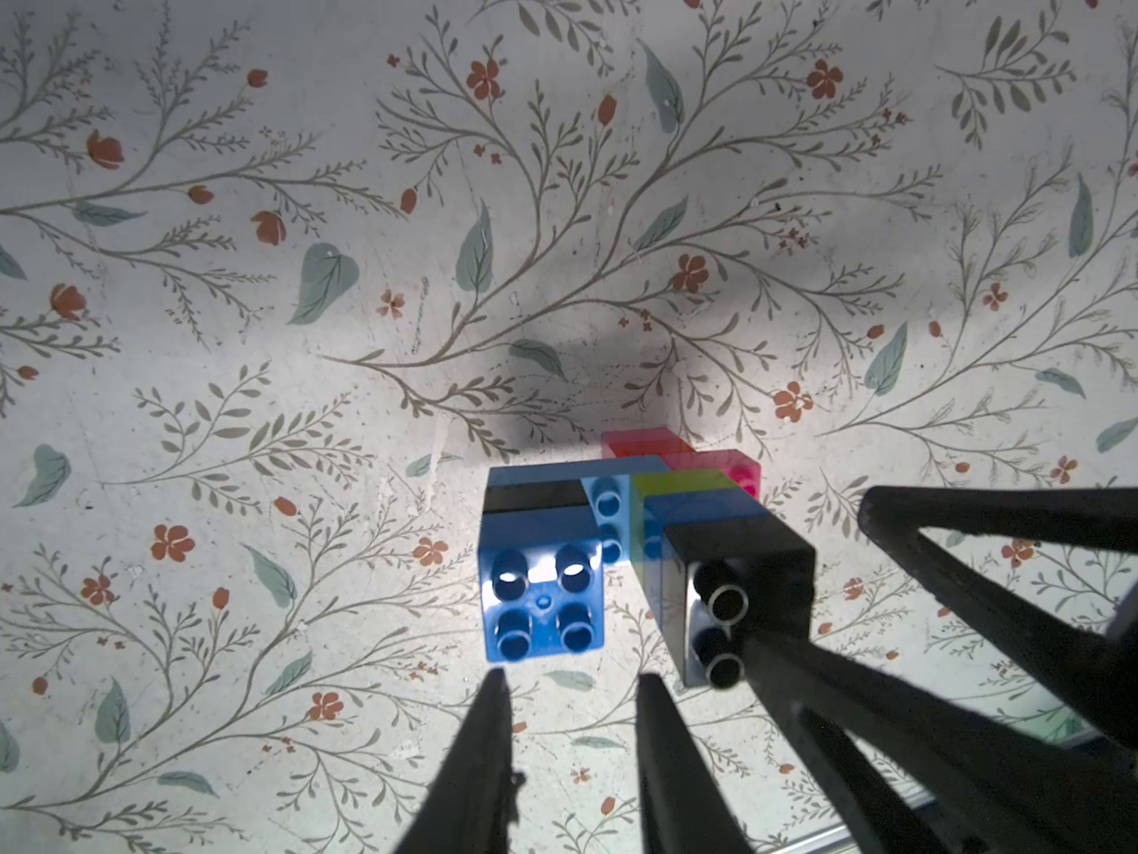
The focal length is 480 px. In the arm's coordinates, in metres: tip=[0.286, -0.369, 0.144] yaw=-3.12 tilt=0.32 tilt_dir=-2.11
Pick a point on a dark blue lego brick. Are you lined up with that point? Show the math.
Dark blue lego brick: pixel (708, 505)
Where the gripper would land: (569, 619)
Error right in the image ≈ 0.040 m
Error up in the image ≈ 0.023 m
Image right, in the arm's axes = (cos(yaw), sin(yaw)) = (cos(-3.12), sin(-3.12)) = (-1.000, -0.022)
Image up, in the arm's axes = (-sin(yaw), cos(yaw)) = (0.022, -1.000)
Move = error right × image right + error up × image up = 0.040 × (-1.000, -0.022) + 0.023 × (0.022, -1.000) = (-0.039, -0.024) m
Goal = tip + move = (0.286, -0.369) + (-0.039, -0.024) = (0.247, -0.393) m
Distance to move = √((-0.039)² + (-0.024)²) = 0.046 m
Lined up (within 0.02 m)? 0.046 ≥ 0.02, so no
